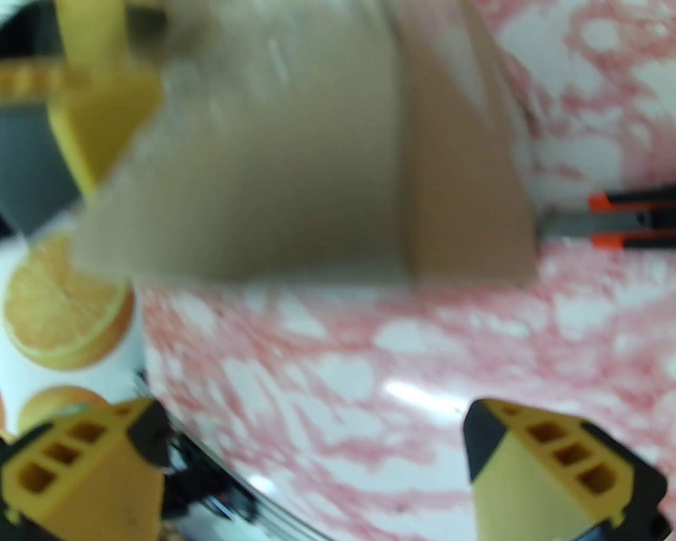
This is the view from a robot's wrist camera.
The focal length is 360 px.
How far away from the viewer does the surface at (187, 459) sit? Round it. Roughly 44 centimetres
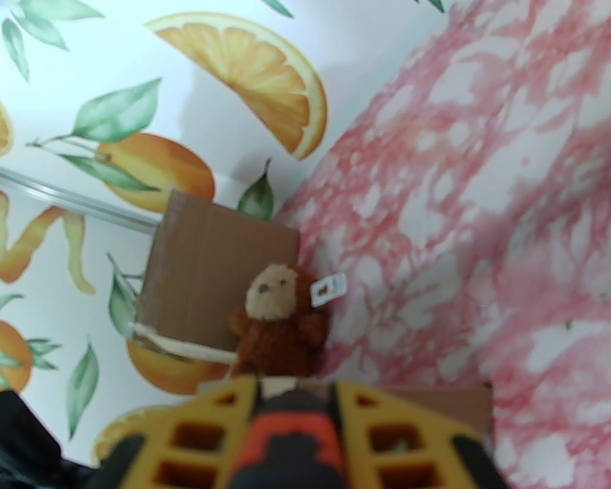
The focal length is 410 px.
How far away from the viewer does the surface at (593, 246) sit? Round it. Roughly 21 centimetres
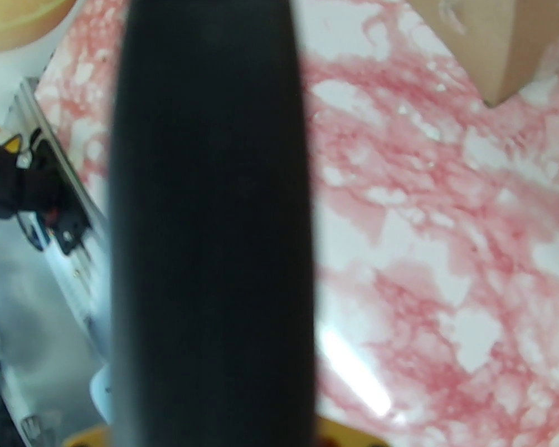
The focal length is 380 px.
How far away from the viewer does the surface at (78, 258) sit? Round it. Roughly 43 centimetres
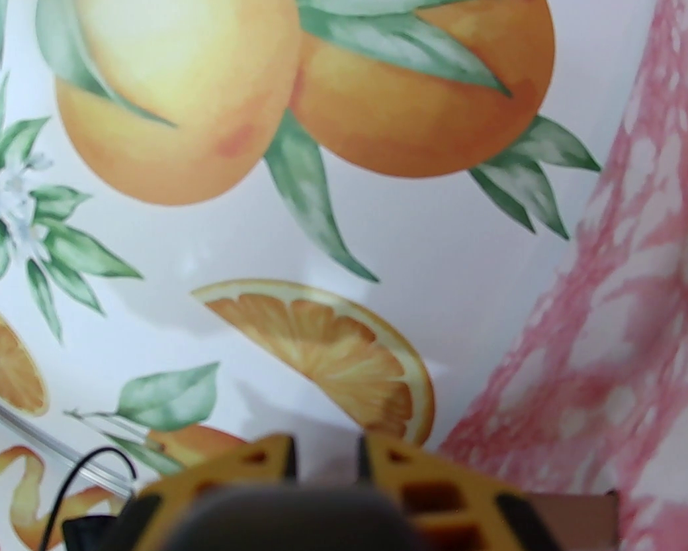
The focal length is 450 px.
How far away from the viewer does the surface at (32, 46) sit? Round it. Roughly 37 centimetres
